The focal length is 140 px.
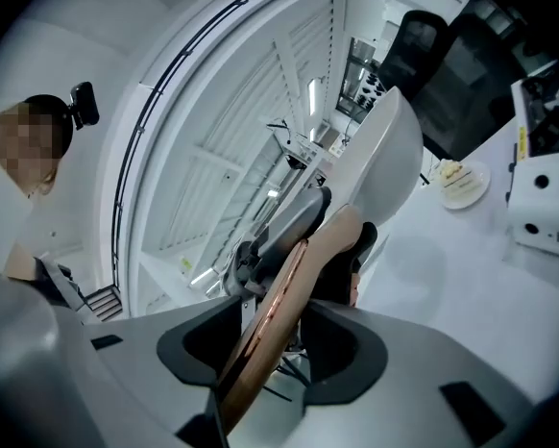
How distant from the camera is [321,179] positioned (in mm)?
1547

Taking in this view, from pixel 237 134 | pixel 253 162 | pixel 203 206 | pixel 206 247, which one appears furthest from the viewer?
pixel 203 206

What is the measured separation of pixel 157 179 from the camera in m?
1.195

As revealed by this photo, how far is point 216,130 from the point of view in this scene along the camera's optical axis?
5.750 ft

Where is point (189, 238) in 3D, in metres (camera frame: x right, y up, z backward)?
(-1.998, -0.329, -2.903)

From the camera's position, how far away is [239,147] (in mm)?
2445

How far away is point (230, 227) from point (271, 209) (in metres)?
3.192

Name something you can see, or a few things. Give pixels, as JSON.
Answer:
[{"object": "stove", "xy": [546, 169]}, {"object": "pan", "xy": [391, 160]}, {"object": "handle", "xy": [277, 313]}]

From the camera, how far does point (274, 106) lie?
2.369 meters

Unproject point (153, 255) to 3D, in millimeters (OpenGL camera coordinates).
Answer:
(-1750, -431, -1594)

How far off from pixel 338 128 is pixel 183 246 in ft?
17.455

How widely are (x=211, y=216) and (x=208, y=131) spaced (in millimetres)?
1985

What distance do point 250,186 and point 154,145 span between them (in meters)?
1.171

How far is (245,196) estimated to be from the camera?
4.917 feet

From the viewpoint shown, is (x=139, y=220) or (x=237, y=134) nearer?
(x=139, y=220)

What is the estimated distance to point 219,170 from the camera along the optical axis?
2.391 m

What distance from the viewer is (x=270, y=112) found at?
8.002ft

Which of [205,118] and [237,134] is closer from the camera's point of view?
[205,118]
